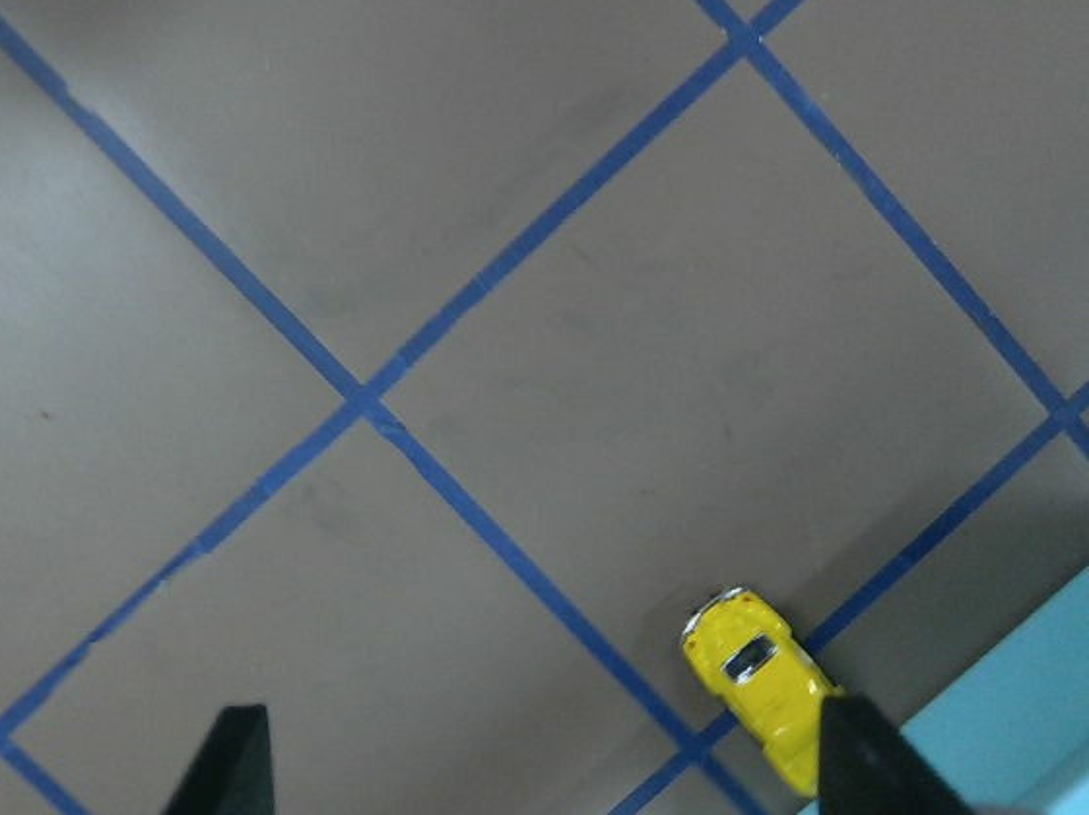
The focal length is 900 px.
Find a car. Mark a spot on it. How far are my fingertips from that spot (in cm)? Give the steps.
Where the fingertips would meet: pixel (540, 727), depth ≈ 16.0 cm
Car: pixel (742, 649), depth ≈ 41.0 cm
Forward = object depth - fingertip depth = 41.0 - 16.0 = 25.0 cm
Right of the fingertips ≈ 10.9 cm
Down from the fingertips ≈ 5.8 cm
Distance = √(forward² + right² + down²) = √(25.0² + 10.9² + 5.8²) = 27.9 cm
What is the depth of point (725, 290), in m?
0.420
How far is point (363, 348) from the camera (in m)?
0.417
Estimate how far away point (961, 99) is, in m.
0.413
